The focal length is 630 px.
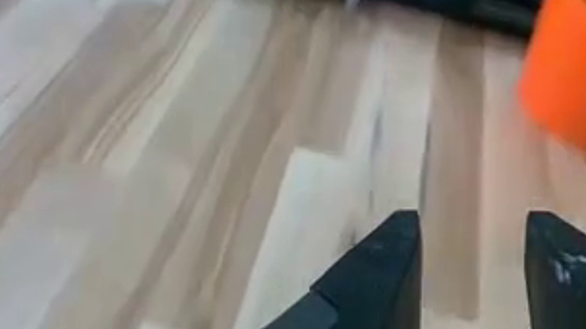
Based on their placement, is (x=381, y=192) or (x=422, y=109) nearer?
(x=381, y=192)

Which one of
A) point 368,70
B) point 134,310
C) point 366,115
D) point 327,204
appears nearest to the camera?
point 134,310

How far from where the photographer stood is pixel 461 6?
55.2cm

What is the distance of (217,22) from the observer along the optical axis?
0.51 m

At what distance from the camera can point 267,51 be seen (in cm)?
49.7

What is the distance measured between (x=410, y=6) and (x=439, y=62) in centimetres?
7.9

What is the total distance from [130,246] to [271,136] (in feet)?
0.39

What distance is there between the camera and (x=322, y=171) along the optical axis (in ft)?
1.38

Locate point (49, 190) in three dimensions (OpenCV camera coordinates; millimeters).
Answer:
(-134, 14, 389)

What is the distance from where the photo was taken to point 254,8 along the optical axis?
532mm

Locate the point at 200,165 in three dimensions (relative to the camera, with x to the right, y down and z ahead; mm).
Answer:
(-56, 0, 413)

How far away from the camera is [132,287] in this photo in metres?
0.35

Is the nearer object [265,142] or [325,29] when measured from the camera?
[265,142]

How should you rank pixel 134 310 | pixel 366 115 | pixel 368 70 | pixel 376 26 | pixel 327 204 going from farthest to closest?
1. pixel 376 26
2. pixel 368 70
3. pixel 366 115
4. pixel 327 204
5. pixel 134 310

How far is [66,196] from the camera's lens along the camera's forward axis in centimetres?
38.7

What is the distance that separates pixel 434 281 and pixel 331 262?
62 mm

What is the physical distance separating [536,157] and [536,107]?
0.05 metres

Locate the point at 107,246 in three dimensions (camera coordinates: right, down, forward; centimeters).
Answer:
(-9.7, 4.4, 36.8)

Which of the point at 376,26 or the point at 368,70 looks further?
the point at 376,26

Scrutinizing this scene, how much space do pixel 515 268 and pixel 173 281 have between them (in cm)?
20.4

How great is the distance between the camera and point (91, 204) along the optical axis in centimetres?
38.5

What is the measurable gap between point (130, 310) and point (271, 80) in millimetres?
200

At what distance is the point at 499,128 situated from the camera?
0.47 meters
